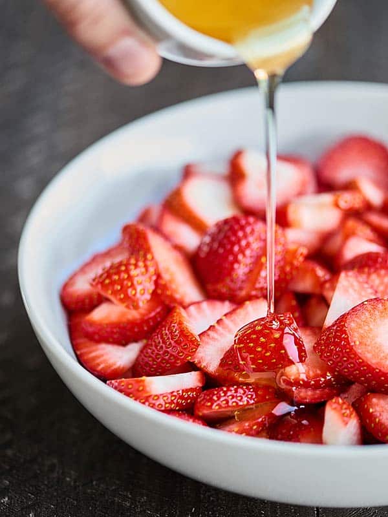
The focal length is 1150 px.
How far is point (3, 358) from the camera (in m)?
0.44
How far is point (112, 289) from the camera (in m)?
0.41
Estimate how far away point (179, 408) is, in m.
0.38
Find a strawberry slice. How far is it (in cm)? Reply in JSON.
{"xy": [162, 390], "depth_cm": 37.7}
